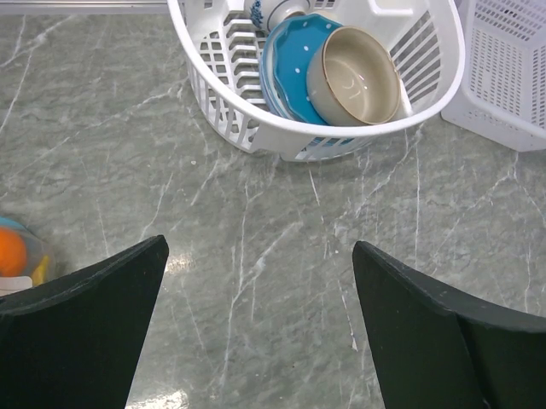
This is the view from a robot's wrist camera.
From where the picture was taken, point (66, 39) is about twenty inches away.
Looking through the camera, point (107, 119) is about nineteen inches away.
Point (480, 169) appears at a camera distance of twenty-five inches.
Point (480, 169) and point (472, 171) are one inch apart.
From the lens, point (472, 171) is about twenty-four inches away.
